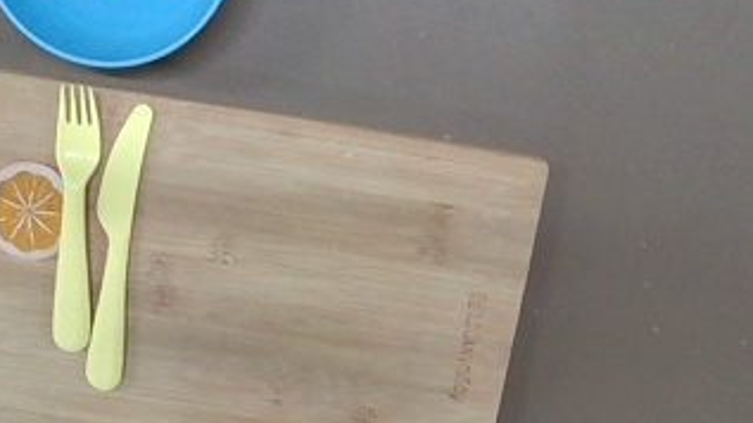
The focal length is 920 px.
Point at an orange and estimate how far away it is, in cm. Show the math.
Pixel: (22, 196)
Opposite edges: (21, 162), (21, 257)
Apparent size = 257 - 162 = 95 px
Actual size ≈ 5.6 cm
Depth = focal length · actual size / apparent size = 920 · 5.6 / 95 = 54.2 cm
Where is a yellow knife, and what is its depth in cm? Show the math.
Pixel: (122, 172)
Opposite edges: (98, 387), (129, 114)
Apparent size = √((129 - 98)² + (387 - 114)²) = 275 px
Actual size ≈ 16.6 cm
Depth = focal length · actual size / apparent size = 920 · 16.6 / 275 = 55.5 cm
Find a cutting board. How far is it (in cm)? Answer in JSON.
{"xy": [328, 276], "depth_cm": 54.4}
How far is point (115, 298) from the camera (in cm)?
54.5
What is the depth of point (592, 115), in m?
0.538
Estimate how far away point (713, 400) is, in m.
0.569
